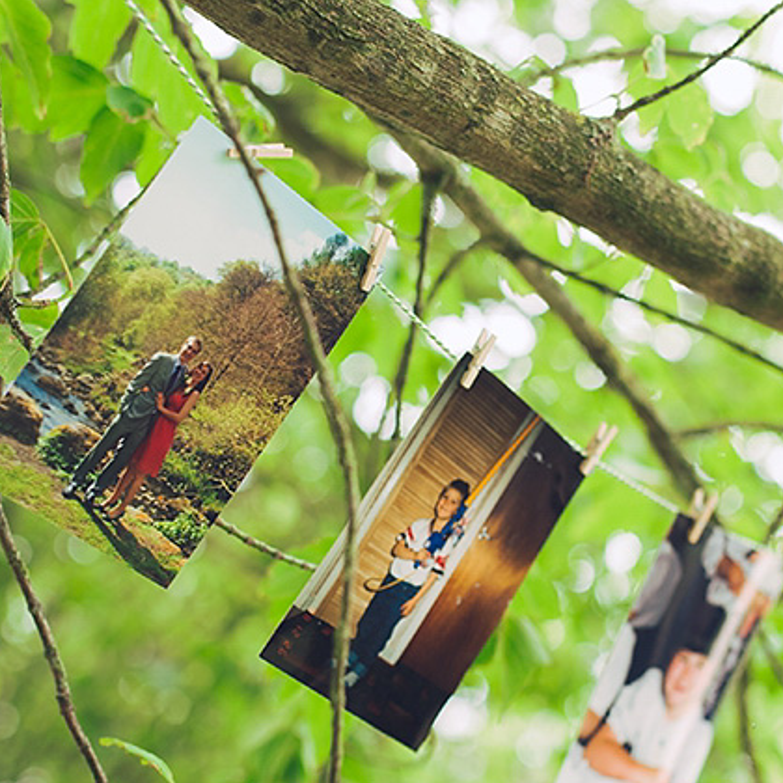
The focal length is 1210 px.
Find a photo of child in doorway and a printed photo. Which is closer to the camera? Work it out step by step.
Photo of child in doorway: at (433, 556), depth ≈ 50.4 cm
Printed photo: at (170, 362), depth ≈ 43.5 cm
Comparison: 43.5 < 50.4
Answer: printed photo
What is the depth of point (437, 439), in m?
0.499
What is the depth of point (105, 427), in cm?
42.8
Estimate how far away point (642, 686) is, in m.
0.584
